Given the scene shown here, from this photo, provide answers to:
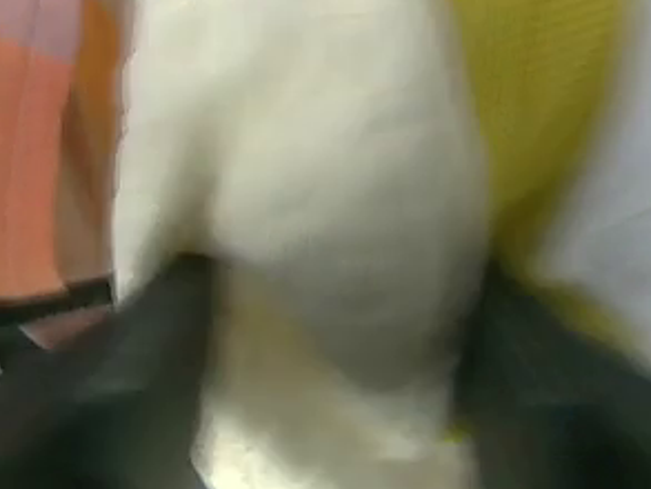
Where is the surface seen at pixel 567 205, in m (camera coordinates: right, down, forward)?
(0.035, -0.006, 0.128)

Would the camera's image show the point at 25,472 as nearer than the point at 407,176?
Yes

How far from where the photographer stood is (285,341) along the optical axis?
135 mm

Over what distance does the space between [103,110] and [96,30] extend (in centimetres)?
1.7

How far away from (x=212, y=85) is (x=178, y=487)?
5.6 centimetres

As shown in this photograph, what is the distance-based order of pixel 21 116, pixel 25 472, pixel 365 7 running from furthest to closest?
pixel 21 116 → pixel 365 7 → pixel 25 472

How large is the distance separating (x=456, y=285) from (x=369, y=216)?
0.017 meters

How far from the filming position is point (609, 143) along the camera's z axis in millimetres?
127

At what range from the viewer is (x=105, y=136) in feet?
0.566

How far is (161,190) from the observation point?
0.443 ft

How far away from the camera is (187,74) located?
0.128 meters

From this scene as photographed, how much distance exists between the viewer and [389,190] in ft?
0.386

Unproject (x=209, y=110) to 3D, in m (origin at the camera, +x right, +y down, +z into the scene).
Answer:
(-0.016, -0.019, 0.127)

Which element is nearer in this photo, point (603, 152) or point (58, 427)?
point (58, 427)

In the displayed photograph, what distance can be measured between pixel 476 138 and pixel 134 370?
0.054 meters

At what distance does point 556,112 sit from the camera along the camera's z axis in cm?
12.1

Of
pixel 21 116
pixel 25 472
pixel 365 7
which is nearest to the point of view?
pixel 25 472

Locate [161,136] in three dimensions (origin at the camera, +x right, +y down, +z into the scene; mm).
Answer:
(-24, -16, 133)

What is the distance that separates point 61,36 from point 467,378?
0.303ft

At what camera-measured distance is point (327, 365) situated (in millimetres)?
136

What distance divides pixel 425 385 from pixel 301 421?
0.069 feet

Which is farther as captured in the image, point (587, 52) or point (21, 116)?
point (21, 116)

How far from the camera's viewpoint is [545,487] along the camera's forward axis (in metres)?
0.088
